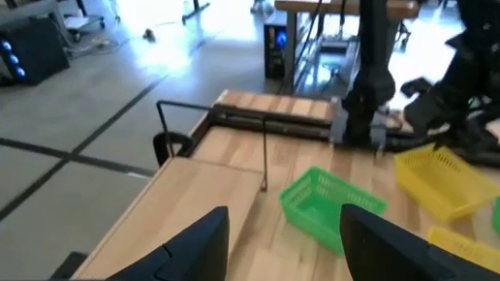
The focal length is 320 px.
Estimate the distance that separates the green basket located at <315, 196> and the yellow basket located at <451, 189>. A rough figure will do. Tell me briefly. Answer: 27cm
Ignore everything else; how wide is the yellow basket located at <451, 189>? A rough figure will do. Tell me briefly. Answer: It's about 16cm across.
Let me know the depth of the green basket located at <315, 196>. A rough figure will do. Tell me briefly. Answer: I'd say 61cm.
